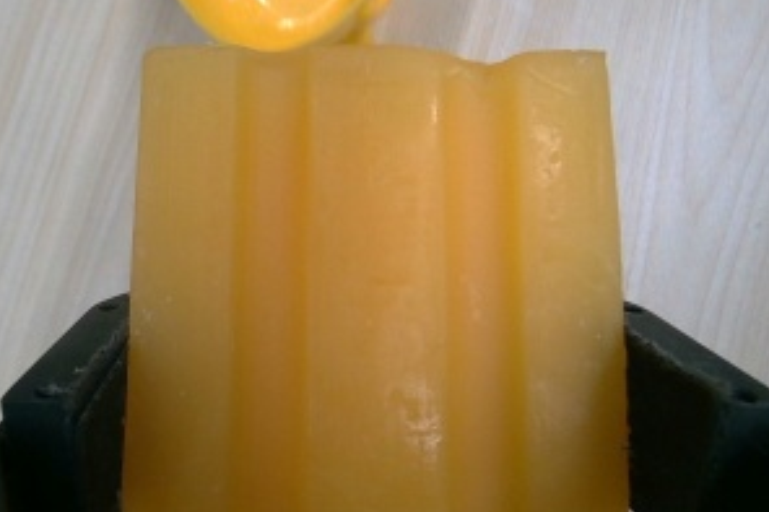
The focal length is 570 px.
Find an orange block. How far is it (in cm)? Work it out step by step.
Pixel: (372, 328)
Edge pixels: (131, 322), (622, 322)
Size in pixels = 622 - 131 = 491 px
Physical size ≈ 6.8 cm
Depth = focal length * physical size / size in pixels = 570 * 6.8 / 491 = 7.9 cm
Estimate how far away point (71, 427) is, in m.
0.065
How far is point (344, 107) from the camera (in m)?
0.077
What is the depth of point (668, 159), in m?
0.188
